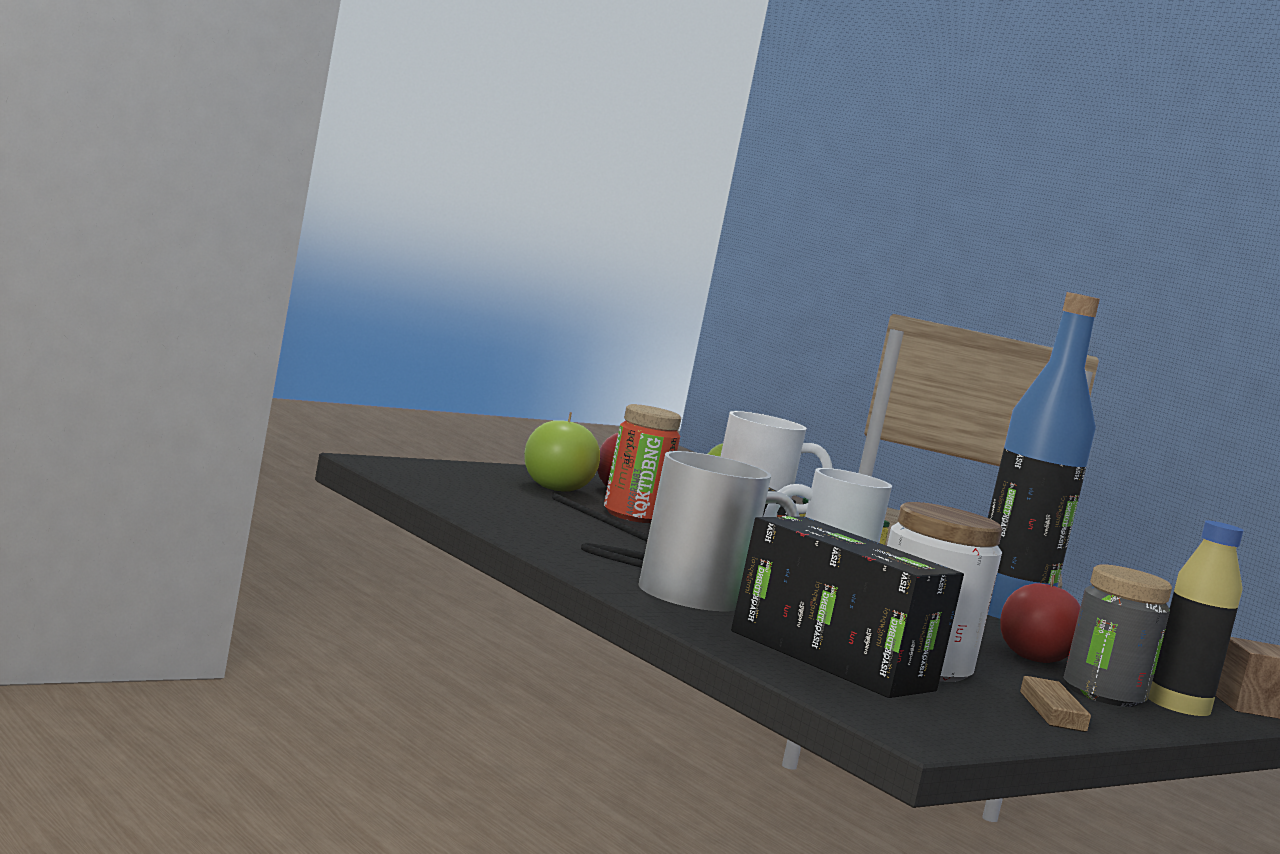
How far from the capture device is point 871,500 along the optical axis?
1540 millimetres

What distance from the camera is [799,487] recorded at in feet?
5.124

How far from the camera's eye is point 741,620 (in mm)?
1401

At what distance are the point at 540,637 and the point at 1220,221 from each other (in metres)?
2.353

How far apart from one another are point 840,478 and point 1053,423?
0.660ft

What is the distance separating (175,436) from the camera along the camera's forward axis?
3.079 meters

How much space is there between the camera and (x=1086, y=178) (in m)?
5.435

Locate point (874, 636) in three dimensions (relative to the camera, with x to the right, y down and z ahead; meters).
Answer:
(0.170, 0.152, 1.317)

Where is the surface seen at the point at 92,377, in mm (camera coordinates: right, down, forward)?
(-896, -81, 2963)

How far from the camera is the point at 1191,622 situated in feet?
4.699

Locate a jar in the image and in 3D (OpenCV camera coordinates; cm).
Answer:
(640,461), at (0.0, 3.3, 174.1)

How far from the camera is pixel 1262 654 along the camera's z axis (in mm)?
1475

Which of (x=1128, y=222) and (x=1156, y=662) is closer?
(x=1156, y=662)

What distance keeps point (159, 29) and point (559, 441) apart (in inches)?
57.02

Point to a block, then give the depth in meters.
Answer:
(1055,704), 1.326 meters

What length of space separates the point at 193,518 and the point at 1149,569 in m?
2.981

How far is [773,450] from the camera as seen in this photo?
181.6 cm

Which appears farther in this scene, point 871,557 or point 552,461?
point 552,461

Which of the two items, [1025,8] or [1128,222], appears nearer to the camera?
[1128,222]
